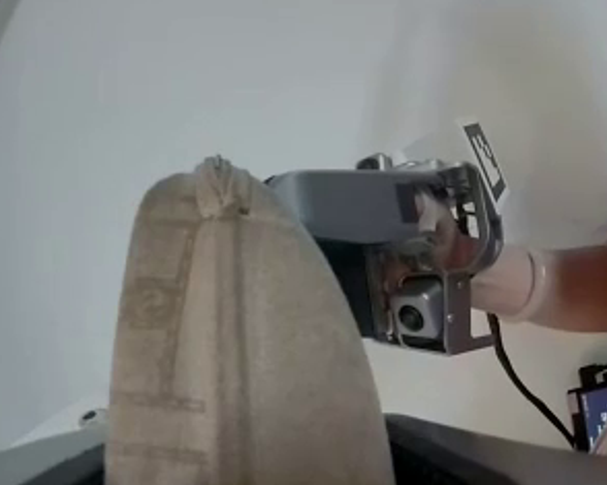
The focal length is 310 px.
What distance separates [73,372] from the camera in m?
0.590

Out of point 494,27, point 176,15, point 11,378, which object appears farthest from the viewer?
point 11,378

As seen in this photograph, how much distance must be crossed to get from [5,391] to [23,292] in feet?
1.299

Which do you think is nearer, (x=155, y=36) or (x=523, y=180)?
(x=523, y=180)

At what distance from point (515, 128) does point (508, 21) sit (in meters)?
0.149

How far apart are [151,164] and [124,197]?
82mm

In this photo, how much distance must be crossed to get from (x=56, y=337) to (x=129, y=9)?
0.742 m

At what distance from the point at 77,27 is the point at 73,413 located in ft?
2.800

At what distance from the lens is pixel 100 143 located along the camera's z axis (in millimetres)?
496

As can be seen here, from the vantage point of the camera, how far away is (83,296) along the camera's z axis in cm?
54.4

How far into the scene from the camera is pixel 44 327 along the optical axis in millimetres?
609

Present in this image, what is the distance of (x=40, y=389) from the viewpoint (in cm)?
64.3

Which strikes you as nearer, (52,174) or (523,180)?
(523,180)

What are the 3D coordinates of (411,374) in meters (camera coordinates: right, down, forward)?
(0.159, 0.188, 0.420)

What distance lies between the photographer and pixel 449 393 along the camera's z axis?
410 millimetres

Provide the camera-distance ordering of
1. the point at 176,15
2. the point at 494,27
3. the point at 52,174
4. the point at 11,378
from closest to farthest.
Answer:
the point at 494,27, the point at 176,15, the point at 52,174, the point at 11,378

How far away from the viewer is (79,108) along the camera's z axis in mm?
506

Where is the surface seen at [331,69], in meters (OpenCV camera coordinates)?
(0.040, -0.229, 0.390)

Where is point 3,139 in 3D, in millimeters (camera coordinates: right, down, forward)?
(-775, -293, 588)

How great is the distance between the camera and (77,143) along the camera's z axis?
51.3cm

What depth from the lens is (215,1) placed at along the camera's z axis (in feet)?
1.368

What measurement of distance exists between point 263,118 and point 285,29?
5.27 inches
